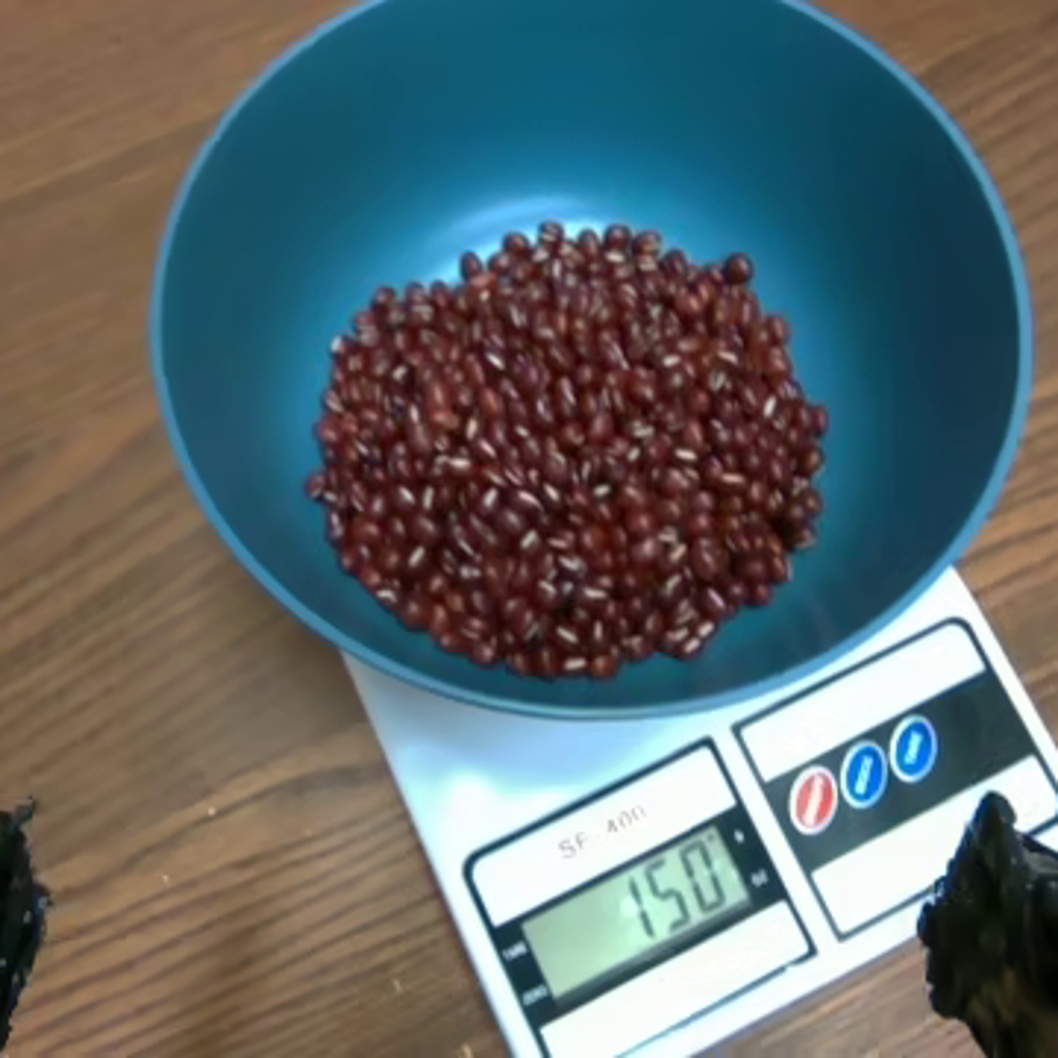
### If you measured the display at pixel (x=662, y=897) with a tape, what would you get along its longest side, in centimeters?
5.1 centimeters, roughly.

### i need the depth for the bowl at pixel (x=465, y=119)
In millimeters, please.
The bowl at pixel (x=465, y=119) sits about 236 millimeters away.

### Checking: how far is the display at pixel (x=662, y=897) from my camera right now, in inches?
Looks like 8.9 inches.

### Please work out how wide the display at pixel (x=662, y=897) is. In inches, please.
0.8 inches

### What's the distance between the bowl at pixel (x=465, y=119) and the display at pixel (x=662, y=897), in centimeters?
About 19.5 centimeters apart.

